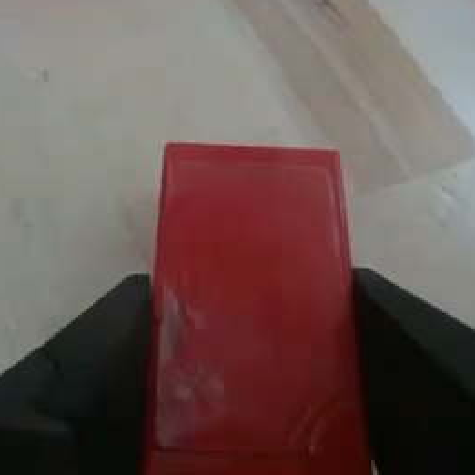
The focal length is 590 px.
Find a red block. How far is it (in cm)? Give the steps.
Position in the image: (257, 408)
Edge pixels: (156, 319), (352, 324)
Size in pixels = √((352 − 156)² + (324 − 319)²) = 196 px
True size ≈ 3.1 cm
Depth = focal length × true size ÷ size in pixels = 590 × 3.1 ÷ 196 = 9.3 cm
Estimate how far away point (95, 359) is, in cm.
7.2
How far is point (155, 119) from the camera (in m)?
0.137
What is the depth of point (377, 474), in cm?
8.9
